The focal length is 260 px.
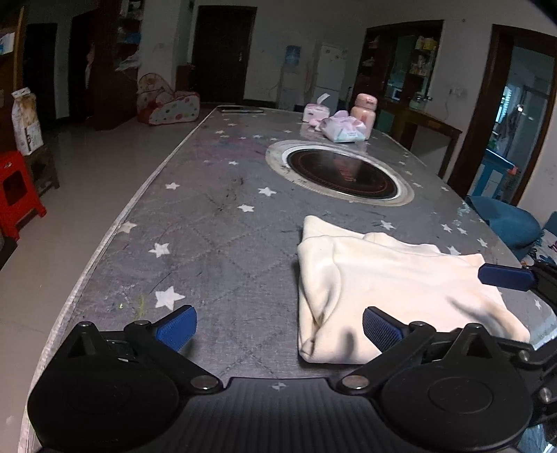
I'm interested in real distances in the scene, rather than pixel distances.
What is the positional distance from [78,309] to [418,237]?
0.426 m

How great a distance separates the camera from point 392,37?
290.8 centimetres

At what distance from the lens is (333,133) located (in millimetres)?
645

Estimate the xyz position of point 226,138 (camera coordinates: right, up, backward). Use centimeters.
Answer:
(-12.4, 24.3, -55.0)

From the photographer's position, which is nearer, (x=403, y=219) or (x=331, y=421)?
(x=331, y=421)

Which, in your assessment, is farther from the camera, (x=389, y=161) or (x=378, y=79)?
(x=378, y=79)

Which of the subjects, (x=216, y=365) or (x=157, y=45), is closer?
(x=216, y=365)

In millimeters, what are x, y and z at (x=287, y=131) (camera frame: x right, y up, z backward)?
(21, 314, -671)

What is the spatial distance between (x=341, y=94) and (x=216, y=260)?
4815 millimetres

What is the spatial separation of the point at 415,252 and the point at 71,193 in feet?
6.946

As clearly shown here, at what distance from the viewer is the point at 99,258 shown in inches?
8.70

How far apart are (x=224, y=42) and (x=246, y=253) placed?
4.838m

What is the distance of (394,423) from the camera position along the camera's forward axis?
0.135 ft

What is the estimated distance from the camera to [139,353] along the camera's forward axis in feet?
0.231

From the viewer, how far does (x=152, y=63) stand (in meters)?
2.813

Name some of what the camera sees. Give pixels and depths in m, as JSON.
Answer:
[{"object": "round inset cooktop", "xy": [339, 173], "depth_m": 0.496}, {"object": "tissue pack", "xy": [344, 127], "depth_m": 0.639}, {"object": "cream garment", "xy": [389, 290], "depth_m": 0.227}, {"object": "pink bottle", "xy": [363, 113], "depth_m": 0.707}, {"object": "bench", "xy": [215, 222], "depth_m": 0.295}]

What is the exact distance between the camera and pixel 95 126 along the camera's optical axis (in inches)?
102.96

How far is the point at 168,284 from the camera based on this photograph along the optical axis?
214 millimetres
